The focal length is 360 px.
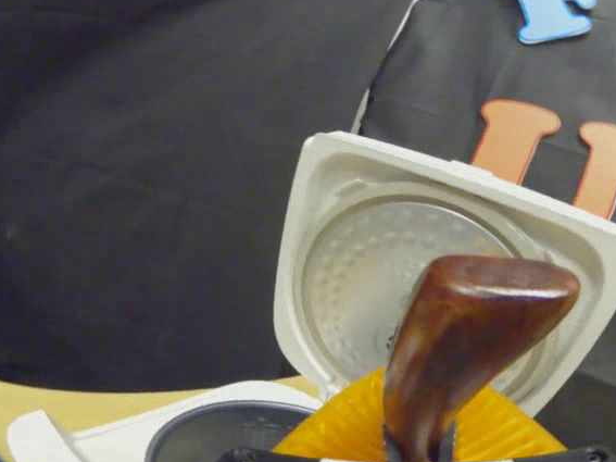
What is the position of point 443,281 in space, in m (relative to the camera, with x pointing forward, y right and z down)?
(0.067, 0.028, 0.012)

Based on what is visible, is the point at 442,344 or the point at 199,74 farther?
the point at 199,74

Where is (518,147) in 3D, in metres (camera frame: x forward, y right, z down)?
(0.482, 0.342, -0.163)

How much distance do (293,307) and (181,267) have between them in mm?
572

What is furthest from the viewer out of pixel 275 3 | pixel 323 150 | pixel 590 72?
pixel 275 3

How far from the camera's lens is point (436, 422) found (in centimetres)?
7.9

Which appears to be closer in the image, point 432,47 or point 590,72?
point 590,72

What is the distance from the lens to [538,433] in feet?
0.233

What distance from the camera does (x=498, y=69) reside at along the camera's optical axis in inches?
20.36

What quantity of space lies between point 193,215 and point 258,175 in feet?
0.592

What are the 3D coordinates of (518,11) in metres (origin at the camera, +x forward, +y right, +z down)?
(0.502, 0.403, -0.554)

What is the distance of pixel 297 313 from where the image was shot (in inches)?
11.39

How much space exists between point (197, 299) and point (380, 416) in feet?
2.543

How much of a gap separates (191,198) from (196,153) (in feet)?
0.362

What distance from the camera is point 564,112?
1.443ft

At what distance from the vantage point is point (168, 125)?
673mm

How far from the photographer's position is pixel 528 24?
49.1 cm

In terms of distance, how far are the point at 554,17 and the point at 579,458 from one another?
82.4 centimetres

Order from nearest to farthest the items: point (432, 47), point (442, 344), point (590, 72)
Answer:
point (442, 344) → point (590, 72) → point (432, 47)

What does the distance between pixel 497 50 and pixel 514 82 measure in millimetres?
101

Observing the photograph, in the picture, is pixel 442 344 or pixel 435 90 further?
pixel 435 90

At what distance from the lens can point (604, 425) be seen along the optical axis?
0.305m

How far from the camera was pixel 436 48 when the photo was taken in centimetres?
59.4
